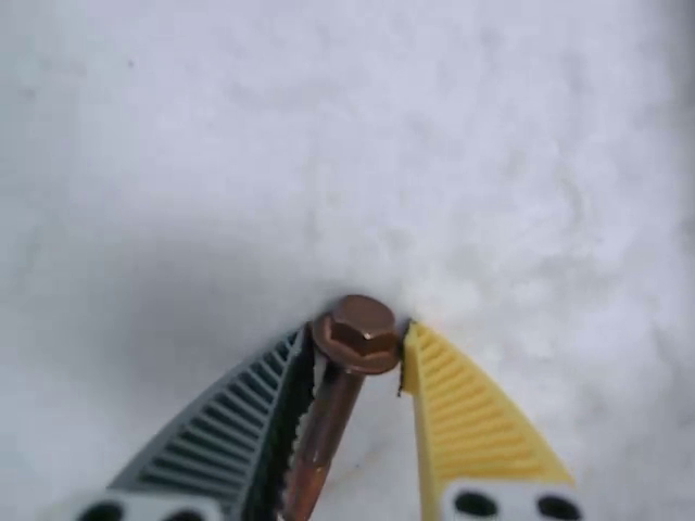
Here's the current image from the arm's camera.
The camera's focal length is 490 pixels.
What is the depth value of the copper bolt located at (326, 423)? Approximately 4.8 inches
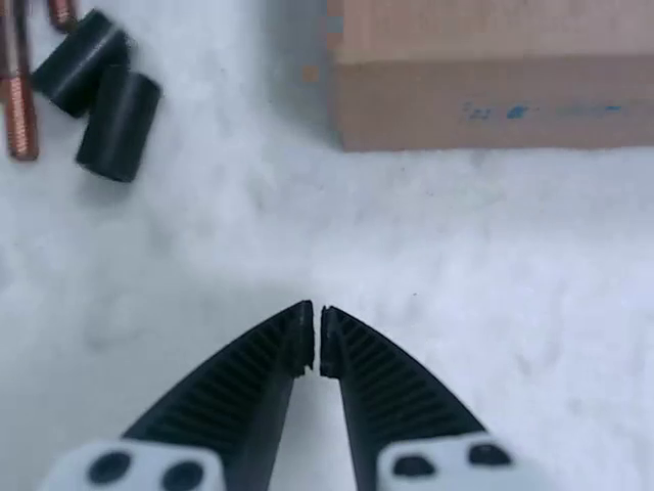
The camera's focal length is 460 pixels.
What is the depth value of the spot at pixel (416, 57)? Approximately 4.4 inches
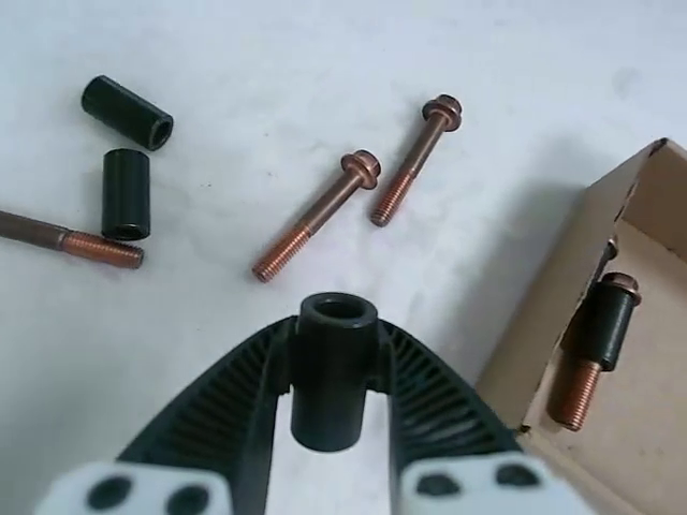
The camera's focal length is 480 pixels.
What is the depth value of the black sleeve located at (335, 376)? Approximately 4.7 inches
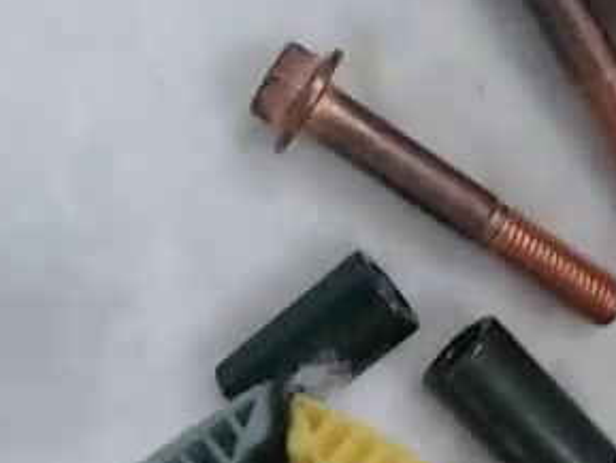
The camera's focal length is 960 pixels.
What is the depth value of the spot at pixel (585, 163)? Approximately 7.1 inches
